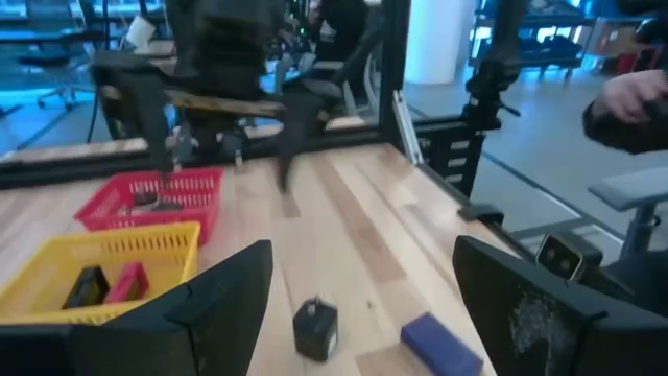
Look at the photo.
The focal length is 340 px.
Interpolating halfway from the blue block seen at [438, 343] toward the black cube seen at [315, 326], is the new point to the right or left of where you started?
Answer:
left
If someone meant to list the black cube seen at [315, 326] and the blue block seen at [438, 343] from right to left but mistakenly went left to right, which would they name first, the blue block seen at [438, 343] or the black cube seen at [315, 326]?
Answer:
the black cube
